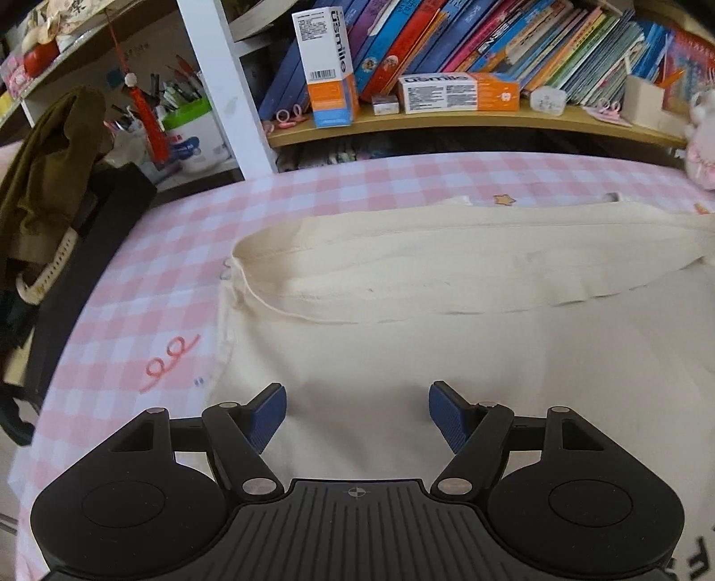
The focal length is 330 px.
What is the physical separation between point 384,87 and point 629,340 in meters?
0.386

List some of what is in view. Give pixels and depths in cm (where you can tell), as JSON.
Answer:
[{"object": "dark chair", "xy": [90, 250], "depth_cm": 30.5}, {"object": "olive garment", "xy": [49, 166]}, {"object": "pink checked cloth", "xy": [148, 295], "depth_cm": 27.7}, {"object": "cream garment", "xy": [447, 313], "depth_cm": 20.1}]

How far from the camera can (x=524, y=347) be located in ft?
0.604

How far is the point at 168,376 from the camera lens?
214 millimetres

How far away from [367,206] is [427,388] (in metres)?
0.187

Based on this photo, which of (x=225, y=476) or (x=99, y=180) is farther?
(x=99, y=180)

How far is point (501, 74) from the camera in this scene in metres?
0.319

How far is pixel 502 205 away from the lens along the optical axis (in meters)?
0.272

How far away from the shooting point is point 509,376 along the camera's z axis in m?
0.175

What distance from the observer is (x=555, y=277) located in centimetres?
20.5

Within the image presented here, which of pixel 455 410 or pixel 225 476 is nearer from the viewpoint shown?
pixel 225 476

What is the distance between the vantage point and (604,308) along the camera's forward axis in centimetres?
18.9

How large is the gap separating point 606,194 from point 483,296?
0.222m

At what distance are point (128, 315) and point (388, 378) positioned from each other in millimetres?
254

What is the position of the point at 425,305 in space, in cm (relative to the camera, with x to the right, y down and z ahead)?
(4.1, -0.1, 20.5)

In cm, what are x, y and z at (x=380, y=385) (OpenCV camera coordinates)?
(1.2, 4.2, 17.9)

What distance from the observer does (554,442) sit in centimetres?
7.1

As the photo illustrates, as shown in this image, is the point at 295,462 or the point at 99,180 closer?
the point at 295,462
